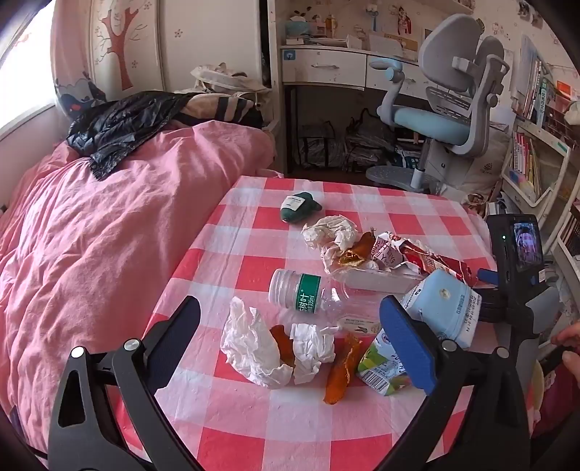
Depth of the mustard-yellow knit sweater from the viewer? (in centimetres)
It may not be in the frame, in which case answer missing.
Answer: missing
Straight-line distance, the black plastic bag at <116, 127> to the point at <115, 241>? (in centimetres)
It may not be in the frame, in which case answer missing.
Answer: Approx. 57 cm.
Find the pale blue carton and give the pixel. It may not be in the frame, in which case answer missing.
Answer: <444, 304>
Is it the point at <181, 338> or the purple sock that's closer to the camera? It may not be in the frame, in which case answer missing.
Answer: missing
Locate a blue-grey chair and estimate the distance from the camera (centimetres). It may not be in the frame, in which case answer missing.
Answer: <446, 112>, 52 cm
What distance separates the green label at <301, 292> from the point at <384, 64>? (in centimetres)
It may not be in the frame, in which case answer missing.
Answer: Approx. 75 cm.
